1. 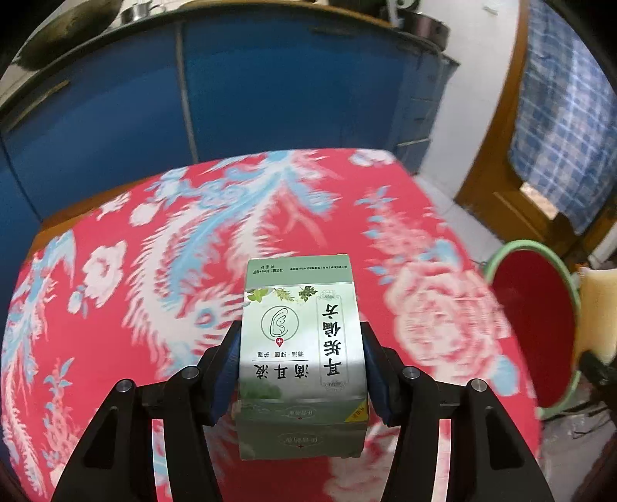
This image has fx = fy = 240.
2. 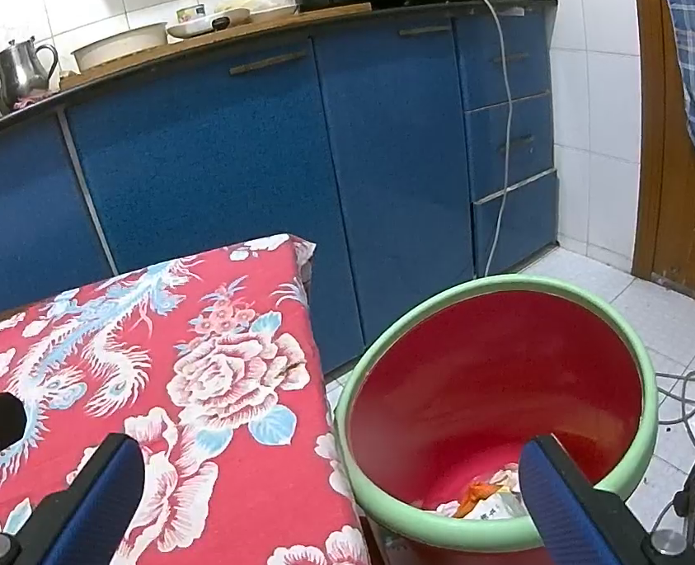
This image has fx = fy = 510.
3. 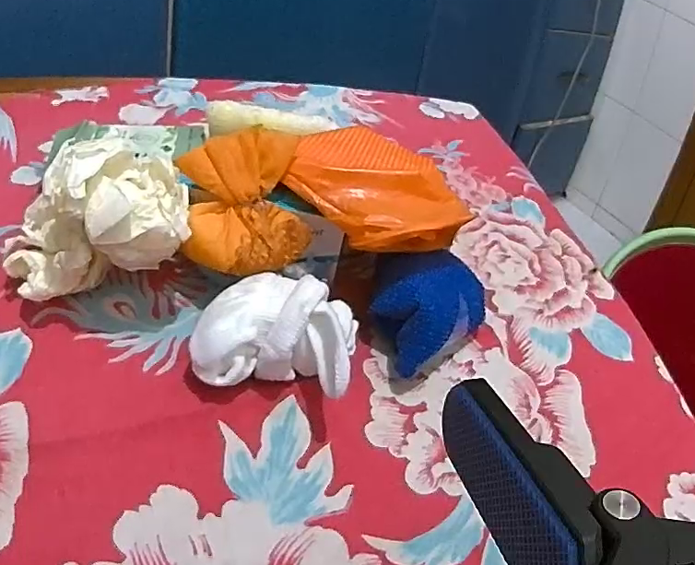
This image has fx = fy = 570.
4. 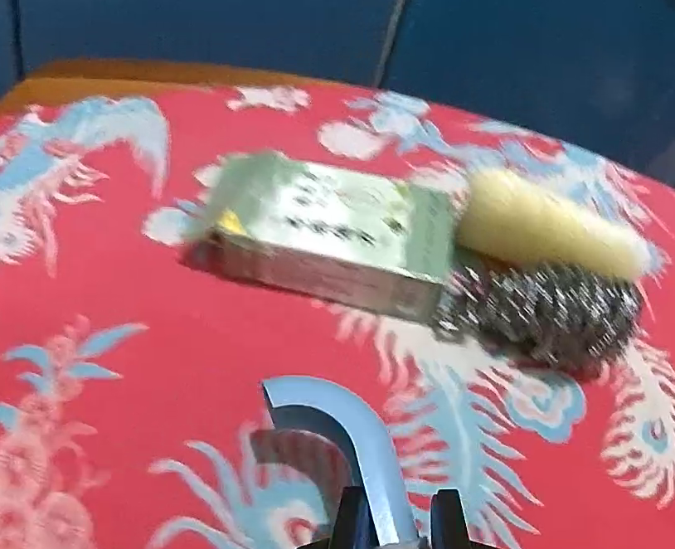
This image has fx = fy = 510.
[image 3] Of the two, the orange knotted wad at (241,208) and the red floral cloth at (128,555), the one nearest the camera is the red floral cloth.
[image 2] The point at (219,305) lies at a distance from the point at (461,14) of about 94.5 centimeters.
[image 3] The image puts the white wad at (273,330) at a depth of 22.6 centimeters.
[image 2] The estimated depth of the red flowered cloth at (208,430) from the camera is 33.0 centimeters.
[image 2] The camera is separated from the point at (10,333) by 51.5 centimeters.
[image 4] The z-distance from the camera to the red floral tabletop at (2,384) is 15.5 centimeters.
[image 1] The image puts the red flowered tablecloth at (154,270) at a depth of 17.0 centimeters.
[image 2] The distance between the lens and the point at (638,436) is 27.7 centimeters.
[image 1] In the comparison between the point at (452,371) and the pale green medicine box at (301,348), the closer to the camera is the pale green medicine box at (301,348).
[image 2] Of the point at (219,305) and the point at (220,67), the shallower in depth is the point at (219,305).
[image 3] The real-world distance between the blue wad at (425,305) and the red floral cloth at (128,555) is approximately 15.8 centimeters.
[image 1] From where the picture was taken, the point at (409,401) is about 6.3 centimeters away.
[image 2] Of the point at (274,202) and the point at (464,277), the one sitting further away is the point at (464,277).
